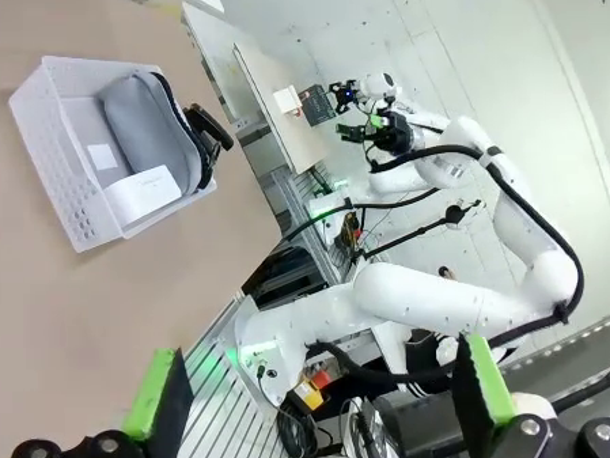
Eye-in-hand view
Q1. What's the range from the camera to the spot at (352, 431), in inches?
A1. 44.1 in.

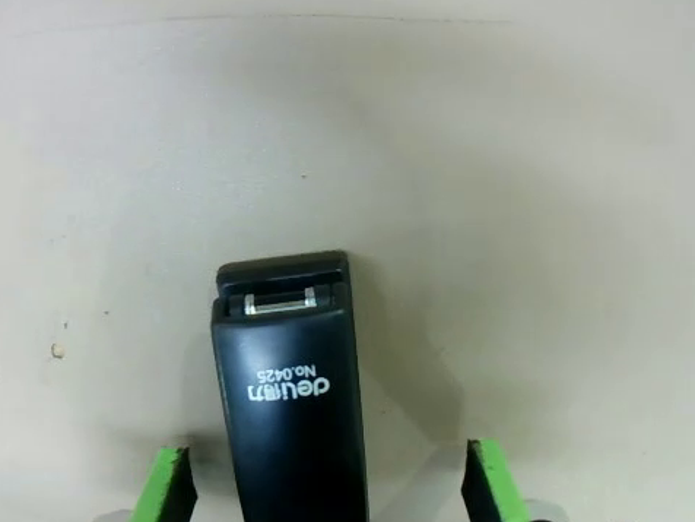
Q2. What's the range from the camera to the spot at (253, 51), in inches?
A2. 4.5 in.

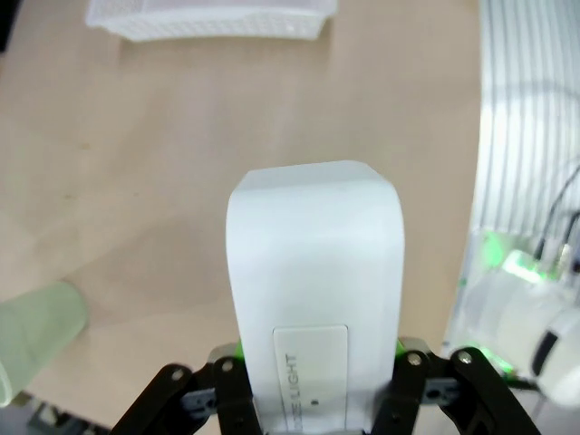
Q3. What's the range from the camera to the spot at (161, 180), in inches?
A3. 12.0 in.

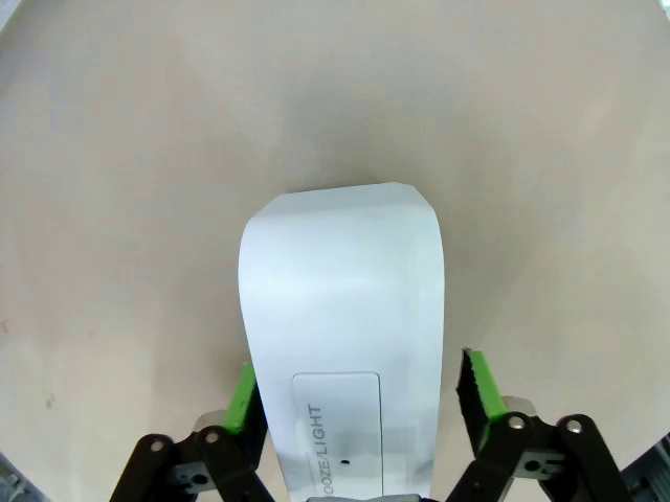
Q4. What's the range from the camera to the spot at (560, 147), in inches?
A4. 5.4 in.

